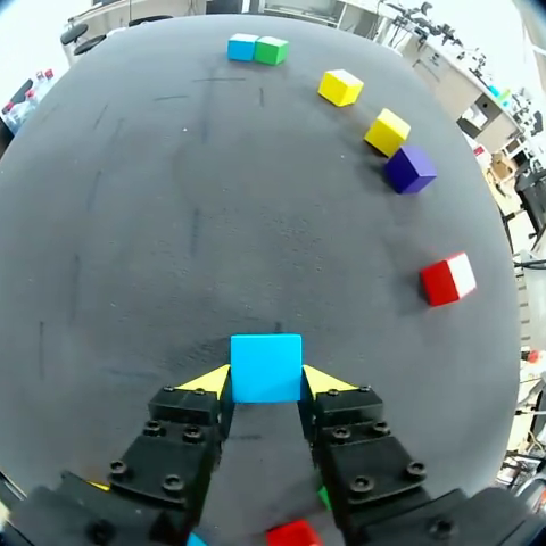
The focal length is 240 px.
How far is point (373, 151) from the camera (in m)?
0.182
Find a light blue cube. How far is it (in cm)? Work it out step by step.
Pixel: (266, 366)
Edge pixels: (231, 369), (302, 367)
Apparent span = sqrt((302 - 231)^2 + (369 - 367)^2) = 71 px
True span ≈ 3.0 cm
Distance = focal length * true span / apparent span = 240 * 3.0 / 71 = 10.1 cm
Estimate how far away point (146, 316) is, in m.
0.124
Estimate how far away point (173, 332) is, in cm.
12.4
